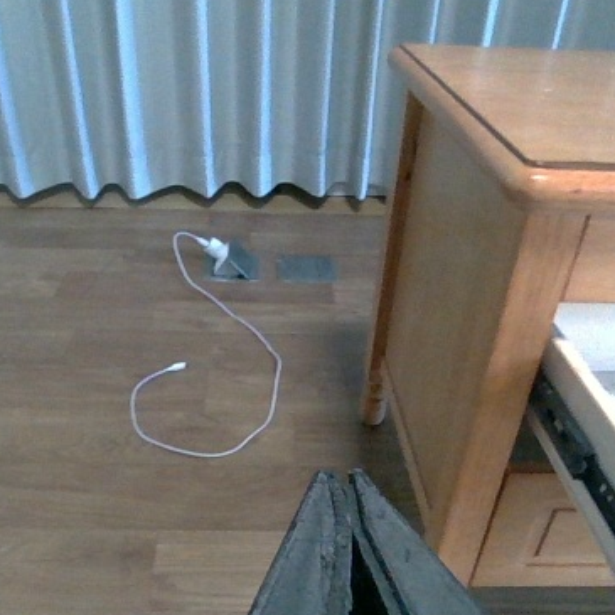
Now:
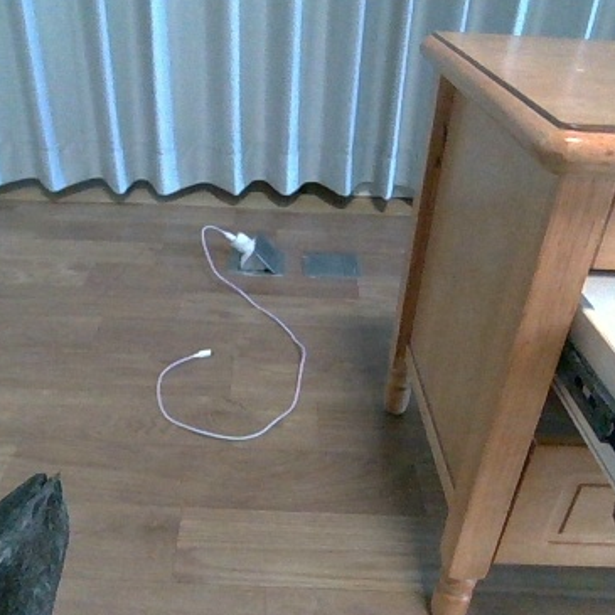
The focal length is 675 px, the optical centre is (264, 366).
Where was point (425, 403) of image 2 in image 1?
[400, 420]
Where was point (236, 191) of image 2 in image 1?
[209, 193]
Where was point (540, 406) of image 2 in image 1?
[512, 436]
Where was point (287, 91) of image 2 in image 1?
[257, 93]
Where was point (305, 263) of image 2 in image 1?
[280, 268]
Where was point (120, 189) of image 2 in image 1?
[90, 194]
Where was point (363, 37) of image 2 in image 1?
[332, 37]
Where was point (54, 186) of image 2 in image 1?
[23, 192]
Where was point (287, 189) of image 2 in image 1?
[260, 191]
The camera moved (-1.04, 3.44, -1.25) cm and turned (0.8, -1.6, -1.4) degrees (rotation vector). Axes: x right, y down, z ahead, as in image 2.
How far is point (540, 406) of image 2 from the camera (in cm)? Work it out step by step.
Same point in image 1: (512, 436)
Lens distortion: small
With the camera's turn undone = (512, 436) rotated by (-0.8, 1.6, 1.4) degrees = (532, 453)
Shift in y = 453 - 406 = 47 px
Pixels from centre = 453 - 366 = 87 px
Depth = (focal length * move down - pixels from centre * move ahead) / shift = (675 * 3.44 - 87 * (-1.25)) / 47 = (2322 - (-108.75)) / 47 = 2430.75 / 47 = 51.7 cm
